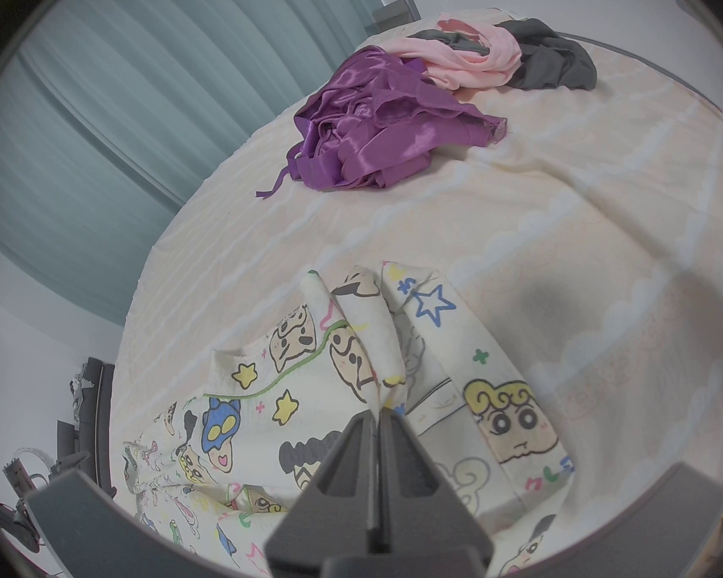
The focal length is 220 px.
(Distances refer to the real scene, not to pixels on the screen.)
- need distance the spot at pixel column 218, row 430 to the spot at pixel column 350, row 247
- 0.178 m
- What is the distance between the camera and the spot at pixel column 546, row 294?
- 0.095 m
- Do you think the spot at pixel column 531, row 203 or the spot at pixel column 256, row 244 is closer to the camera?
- The spot at pixel column 531, row 203
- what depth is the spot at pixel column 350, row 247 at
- 0.175 m
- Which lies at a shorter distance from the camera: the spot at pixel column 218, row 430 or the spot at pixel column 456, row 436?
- The spot at pixel column 456, row 436
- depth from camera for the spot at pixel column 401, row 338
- 0.125 m
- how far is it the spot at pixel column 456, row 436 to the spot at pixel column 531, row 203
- 0.150 m
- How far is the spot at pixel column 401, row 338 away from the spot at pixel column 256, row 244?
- 0.221 m
